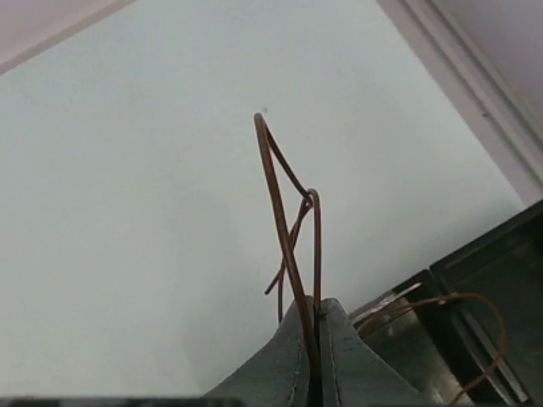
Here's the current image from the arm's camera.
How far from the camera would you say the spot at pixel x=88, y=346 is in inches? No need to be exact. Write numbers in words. Twenty-one inches.
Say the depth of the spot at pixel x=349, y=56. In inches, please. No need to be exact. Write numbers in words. Twenty-three inches.
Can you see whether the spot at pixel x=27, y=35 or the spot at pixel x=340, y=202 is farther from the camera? The spot at pixel x=27, y=35.
